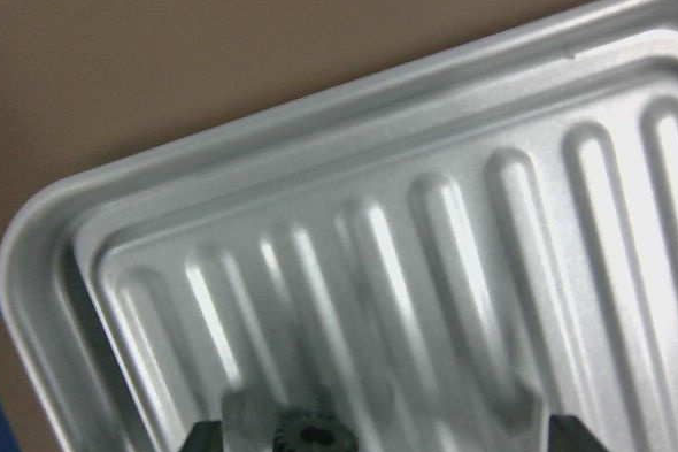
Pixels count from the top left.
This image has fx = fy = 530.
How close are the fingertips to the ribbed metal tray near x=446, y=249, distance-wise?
Measured at the fingertips, my distance to the ribbed metal tray near x=446, y=249 is 60 millimeters.
